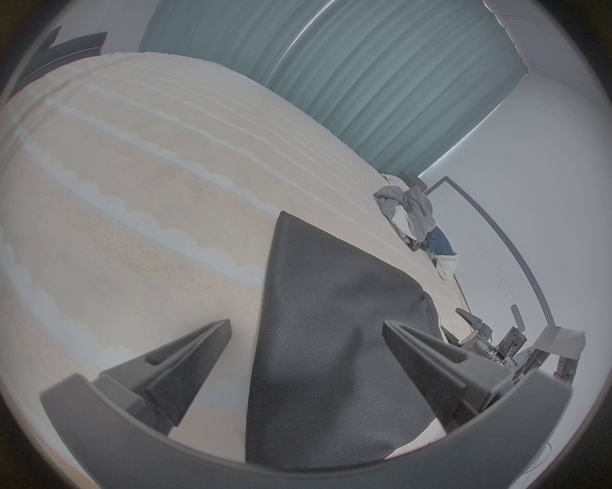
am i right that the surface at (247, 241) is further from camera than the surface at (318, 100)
No

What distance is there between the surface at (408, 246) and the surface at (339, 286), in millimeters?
419

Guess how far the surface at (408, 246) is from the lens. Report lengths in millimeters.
447

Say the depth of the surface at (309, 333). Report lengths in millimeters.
99

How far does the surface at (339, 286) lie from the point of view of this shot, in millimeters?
137

